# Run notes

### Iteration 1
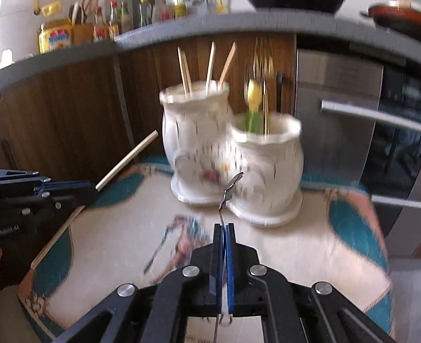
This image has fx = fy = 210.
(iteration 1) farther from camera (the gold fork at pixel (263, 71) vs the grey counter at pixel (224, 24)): The gold fork.
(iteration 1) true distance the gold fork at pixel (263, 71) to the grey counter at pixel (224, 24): 5 inches.

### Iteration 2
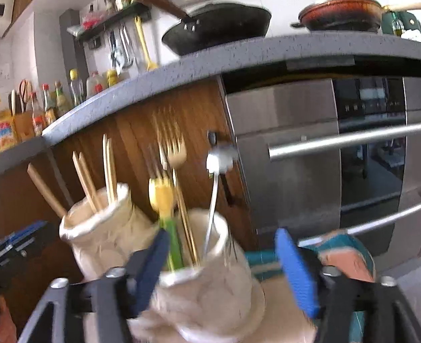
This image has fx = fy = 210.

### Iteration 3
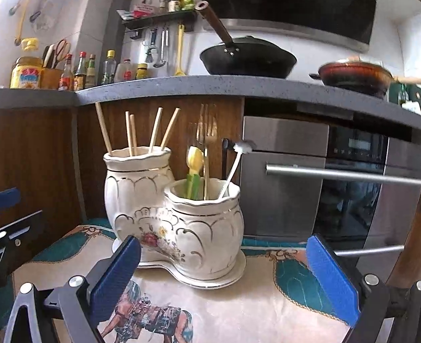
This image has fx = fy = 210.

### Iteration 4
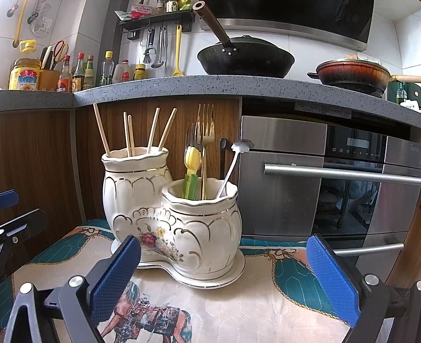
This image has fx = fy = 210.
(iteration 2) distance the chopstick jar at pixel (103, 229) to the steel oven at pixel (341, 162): 16 inches.
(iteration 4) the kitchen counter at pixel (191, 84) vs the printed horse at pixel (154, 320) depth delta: 10 inches.
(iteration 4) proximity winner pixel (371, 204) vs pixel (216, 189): Pixel (216, 189).
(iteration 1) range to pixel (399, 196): 16 inches.
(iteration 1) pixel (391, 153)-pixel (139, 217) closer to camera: Pixel (139, 217).
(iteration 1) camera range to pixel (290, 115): 17 inches.
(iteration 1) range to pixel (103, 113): 20 inches.
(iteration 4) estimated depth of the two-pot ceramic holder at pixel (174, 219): 8 inches.
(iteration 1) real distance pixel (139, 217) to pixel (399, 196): 26 inches.
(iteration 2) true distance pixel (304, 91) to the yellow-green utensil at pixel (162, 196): 12 inches.
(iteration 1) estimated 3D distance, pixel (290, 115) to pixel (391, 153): 52 inches.
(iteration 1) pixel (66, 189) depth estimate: 6 inches.
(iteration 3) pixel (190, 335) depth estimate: 6 inches.
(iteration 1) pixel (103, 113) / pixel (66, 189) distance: 17 inches.
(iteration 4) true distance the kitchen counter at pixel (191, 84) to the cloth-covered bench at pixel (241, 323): 17 inches.
